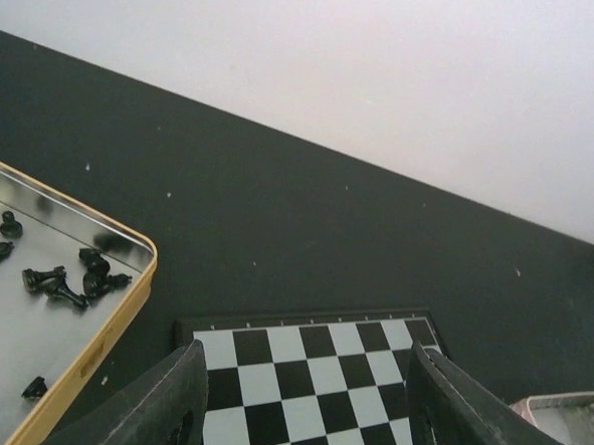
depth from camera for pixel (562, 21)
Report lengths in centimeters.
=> 50.1
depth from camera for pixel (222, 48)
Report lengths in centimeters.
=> 54.2
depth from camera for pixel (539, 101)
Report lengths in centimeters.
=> 58.1
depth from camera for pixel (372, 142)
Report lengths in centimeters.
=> 64.0
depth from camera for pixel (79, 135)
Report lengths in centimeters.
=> 44.5
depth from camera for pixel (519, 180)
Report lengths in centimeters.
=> 68.7
